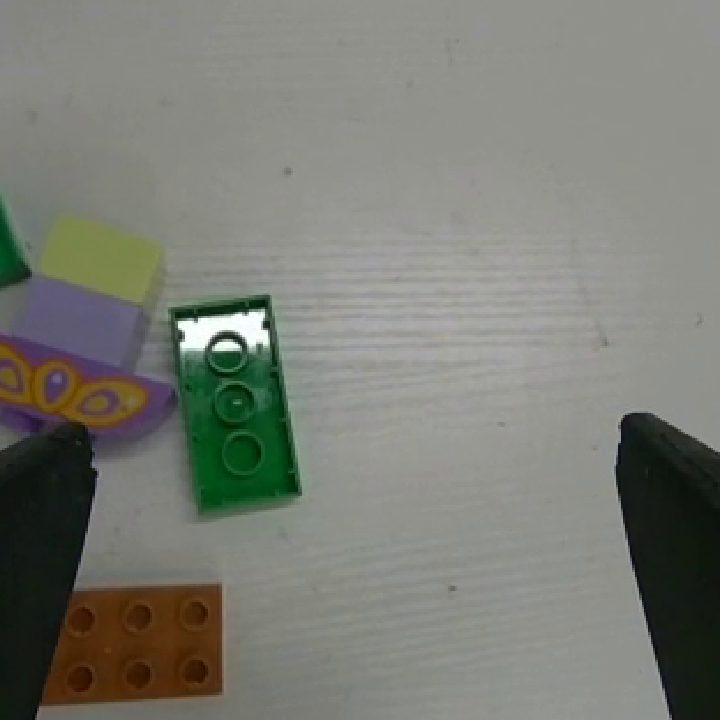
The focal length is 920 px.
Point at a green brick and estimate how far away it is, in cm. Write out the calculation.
Position in the image: (229, 372)
Edge pixels: (219, 302), (250, 505)
Size in the image = √((250 - 219)² + (505 - 302)²) = 205 px
Physical size ≈ 6.5 cm
Depth = focal length · physical size / size in the image = 920 · 6.5 / 205 = 29.2 cm
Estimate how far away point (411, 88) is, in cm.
32.5
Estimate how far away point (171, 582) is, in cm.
27.8
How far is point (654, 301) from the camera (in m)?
0.327
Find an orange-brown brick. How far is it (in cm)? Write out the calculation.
Position in the image: (132, 642)
Edge pixels: (129, 589), (134, 700)
Size in the image = √((134 - 129)² + (700 - 589)²) = 111 px
Physical size ≈ 3.1 cm
Depth = focal length · physical size / size in the image = 920 · 3.1 / 111 = 25.7 cm
